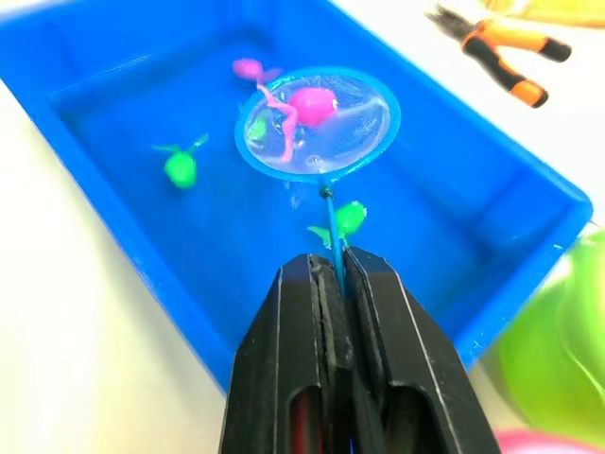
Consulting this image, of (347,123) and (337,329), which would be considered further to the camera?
(347,123)

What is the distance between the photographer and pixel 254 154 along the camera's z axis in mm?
170

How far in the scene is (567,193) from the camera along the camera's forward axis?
0.625ft

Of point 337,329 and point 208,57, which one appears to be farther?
point 208,57

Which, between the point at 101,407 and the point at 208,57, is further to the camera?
the point at 208,57

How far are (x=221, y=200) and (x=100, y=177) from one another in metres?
0.08

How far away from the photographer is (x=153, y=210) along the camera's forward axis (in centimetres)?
23.1

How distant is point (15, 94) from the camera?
0.20 meters

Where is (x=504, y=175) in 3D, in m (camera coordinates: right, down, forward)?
(0.119, -0.029, 0.215)

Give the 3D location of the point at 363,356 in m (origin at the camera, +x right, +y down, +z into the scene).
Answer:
(0.011, 0.022, 0.064)

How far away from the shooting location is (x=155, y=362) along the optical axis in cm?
20.6

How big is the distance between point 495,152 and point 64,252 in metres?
0.27

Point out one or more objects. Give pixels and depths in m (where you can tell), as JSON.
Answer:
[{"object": "small round net", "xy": [317, 122]}, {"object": "pink fish", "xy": [311, 103], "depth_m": 0.180}]

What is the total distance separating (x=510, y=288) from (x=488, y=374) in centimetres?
6.9

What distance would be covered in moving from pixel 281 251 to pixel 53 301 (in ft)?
0.45

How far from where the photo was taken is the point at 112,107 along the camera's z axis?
0.879 feet

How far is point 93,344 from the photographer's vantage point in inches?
8.21

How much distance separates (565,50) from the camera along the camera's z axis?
388 millimetres
